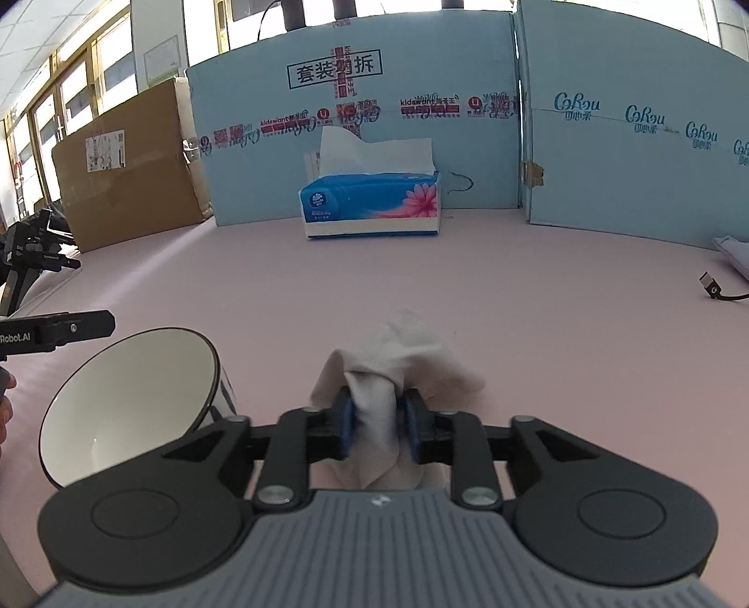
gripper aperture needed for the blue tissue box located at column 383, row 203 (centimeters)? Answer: 6.7 cm.
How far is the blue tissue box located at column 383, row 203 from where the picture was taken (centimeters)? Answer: 35.7 cm.
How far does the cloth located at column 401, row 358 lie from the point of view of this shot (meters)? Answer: 0.133 m.
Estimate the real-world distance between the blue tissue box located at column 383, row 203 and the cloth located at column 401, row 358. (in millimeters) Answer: 259 mm.
